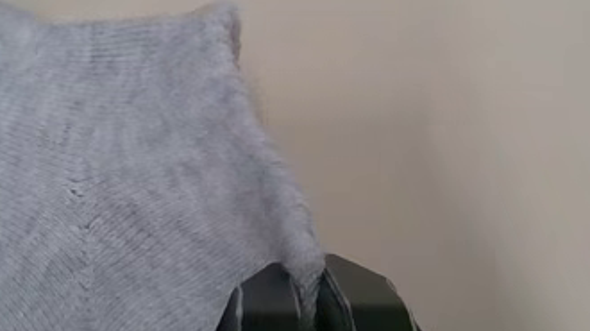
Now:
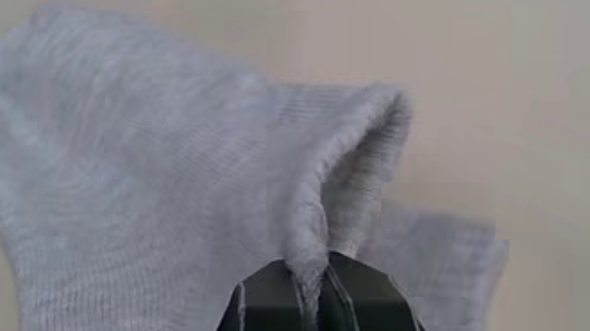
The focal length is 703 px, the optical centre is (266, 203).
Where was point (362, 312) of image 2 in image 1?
on the gripper
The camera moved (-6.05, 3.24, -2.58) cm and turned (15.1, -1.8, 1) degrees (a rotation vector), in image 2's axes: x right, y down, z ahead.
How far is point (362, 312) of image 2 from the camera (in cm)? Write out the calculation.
Same point in image 1: it moves with the camera, so can't triangulate
Depth ≈ 7.6 cm
